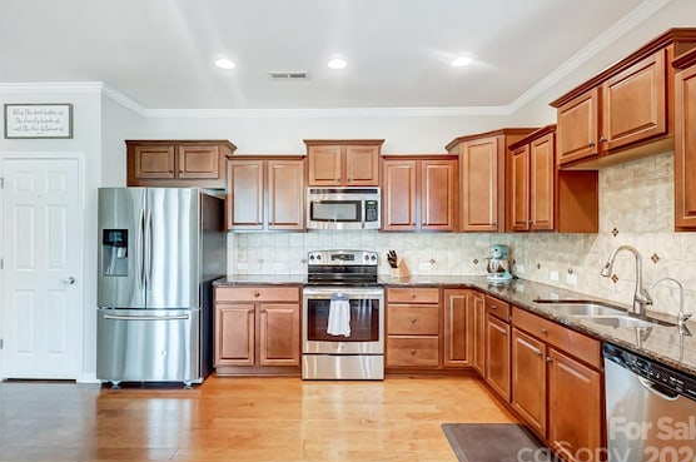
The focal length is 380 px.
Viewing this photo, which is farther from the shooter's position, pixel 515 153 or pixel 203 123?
pixel 203 123

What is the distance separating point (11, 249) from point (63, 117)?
1.38 m

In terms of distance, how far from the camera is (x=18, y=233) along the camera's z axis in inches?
143

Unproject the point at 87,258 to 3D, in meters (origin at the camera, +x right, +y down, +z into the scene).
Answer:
(-2.53, 0.26, 3.63)

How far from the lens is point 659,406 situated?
165 centimetres

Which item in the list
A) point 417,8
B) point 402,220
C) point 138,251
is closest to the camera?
point 417,8

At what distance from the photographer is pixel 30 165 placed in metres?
3.62

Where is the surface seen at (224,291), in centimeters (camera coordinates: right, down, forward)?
(-125, 60, 383)

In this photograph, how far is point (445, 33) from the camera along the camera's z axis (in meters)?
2.76

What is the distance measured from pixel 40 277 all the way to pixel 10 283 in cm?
30

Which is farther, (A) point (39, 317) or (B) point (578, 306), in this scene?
(A) point (39, 317)

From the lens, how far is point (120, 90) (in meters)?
3.83

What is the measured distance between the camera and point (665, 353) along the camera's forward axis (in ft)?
5.37

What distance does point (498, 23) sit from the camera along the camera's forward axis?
2643mm

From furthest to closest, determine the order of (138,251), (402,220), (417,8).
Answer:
(402,220) > (138,251) > (417,8)

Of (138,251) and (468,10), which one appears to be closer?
(468,10)

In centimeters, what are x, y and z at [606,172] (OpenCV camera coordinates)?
(194, -44, 291)

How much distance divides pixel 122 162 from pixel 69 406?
7.78 feet

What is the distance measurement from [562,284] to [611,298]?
62 cm

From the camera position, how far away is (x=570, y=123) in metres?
2.68

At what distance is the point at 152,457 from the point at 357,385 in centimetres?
183

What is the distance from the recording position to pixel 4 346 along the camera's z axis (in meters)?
3.63

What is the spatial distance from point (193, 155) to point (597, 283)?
13.0ft
